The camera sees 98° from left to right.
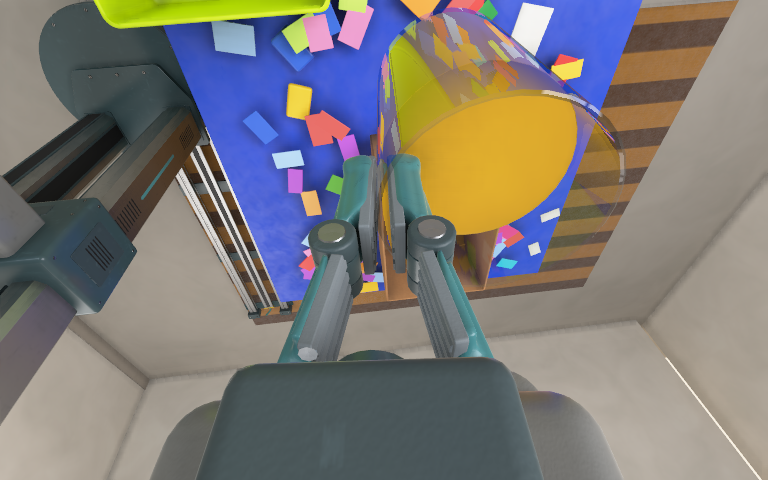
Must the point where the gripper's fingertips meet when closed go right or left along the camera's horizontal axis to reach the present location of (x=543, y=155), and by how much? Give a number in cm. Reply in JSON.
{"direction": "right", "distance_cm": 7.2}

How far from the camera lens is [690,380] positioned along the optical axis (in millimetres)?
2462

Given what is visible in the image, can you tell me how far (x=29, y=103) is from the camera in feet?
4.096

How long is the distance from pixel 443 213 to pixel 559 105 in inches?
2.69

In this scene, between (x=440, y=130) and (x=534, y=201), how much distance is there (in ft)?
0.210

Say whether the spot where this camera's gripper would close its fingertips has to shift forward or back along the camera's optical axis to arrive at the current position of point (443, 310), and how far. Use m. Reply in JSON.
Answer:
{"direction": "back", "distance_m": 0.053}

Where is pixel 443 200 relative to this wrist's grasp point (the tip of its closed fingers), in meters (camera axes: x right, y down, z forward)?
(0.030, -0.003, 0.033)

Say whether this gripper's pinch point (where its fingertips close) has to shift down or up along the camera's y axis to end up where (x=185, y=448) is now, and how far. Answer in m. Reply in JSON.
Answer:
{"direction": "down", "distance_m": 0.047}

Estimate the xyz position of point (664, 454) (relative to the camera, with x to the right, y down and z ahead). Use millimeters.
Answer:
(1741, 1331, 2092)

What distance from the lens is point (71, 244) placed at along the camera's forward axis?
575 millimetres

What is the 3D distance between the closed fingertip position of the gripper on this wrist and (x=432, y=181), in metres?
0.036

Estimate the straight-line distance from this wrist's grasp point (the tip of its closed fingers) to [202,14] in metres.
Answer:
0.468

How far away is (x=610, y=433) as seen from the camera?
2191mm

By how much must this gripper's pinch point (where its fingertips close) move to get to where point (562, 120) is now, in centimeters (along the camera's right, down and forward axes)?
(7.5, -3.4, 0.5)

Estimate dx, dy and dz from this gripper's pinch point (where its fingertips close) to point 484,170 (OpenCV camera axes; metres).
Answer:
(0.047, -0.016, 0.021)

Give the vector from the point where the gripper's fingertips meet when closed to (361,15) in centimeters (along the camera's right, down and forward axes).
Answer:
(-3.6, -34.7, 41.0)

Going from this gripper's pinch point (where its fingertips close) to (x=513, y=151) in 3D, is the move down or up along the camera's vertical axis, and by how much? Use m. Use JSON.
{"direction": "up", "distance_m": 0.023}

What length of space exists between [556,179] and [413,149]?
71 mm

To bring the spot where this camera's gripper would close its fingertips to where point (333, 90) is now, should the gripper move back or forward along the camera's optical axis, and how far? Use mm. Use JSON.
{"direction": "forward", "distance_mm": 506}

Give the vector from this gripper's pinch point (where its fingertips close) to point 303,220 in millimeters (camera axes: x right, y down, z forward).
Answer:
(-201, -32, 706)
